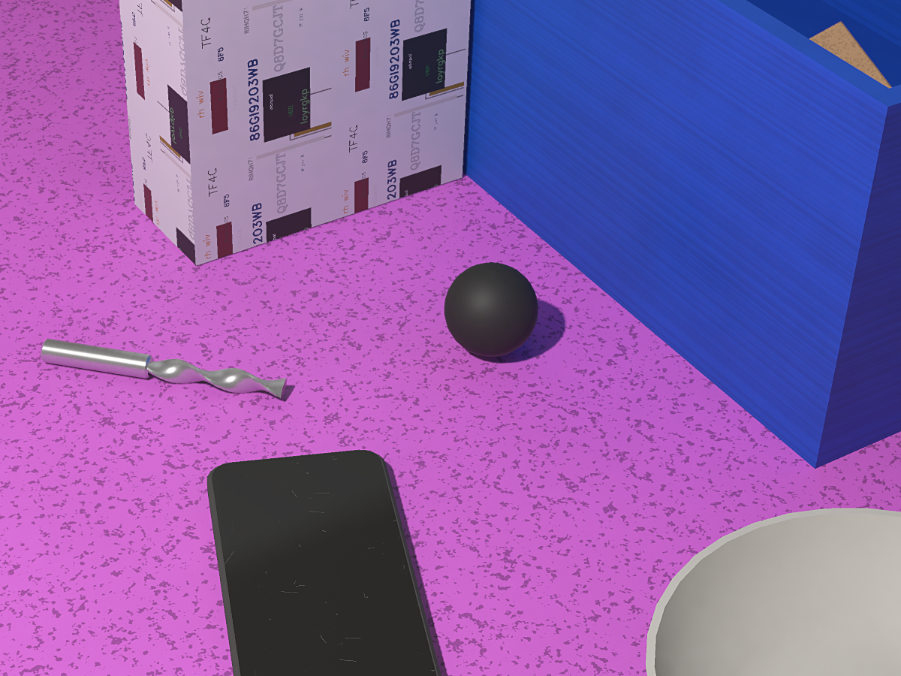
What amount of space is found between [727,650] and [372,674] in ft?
0.417

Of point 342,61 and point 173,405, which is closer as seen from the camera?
point 173,405

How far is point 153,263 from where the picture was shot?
87.1 cm

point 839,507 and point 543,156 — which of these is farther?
point 543,156

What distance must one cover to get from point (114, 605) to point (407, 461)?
0.137 m

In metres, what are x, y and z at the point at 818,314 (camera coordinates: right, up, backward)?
(0.145, 0.009, -0.738)

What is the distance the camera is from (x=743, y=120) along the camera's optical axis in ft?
2.432

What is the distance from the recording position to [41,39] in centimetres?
104.3

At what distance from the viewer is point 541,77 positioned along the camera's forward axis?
85.7 cm

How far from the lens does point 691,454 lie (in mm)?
775

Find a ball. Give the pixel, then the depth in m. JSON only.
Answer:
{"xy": [491, 309], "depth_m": 0.796}

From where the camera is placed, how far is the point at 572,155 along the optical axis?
2.806 ft

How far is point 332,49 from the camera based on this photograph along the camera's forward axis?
850 mm

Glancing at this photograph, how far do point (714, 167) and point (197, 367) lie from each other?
0.232 m

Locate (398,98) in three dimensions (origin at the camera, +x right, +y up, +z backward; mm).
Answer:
(-25, 114, -888)

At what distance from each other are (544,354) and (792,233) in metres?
0.138

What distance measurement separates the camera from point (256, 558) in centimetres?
70.3

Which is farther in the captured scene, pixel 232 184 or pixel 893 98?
pixel 232 184
